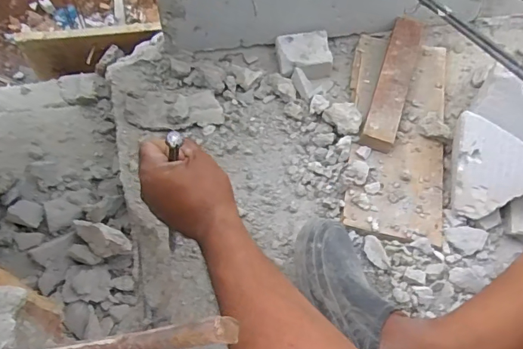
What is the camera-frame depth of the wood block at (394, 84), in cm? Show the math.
Edge pixels: (411, 19), (374, 149)
Physical size across the line of sight: about 23.1 cm
Size in the image = sqrt((411 - 374)^2 + (149 - 19)^2) = 135 px
Focal length: about 440 px
Depth = focal length * physical size / size in the image = 440 * 23.1 / 135 = 75.3 cm
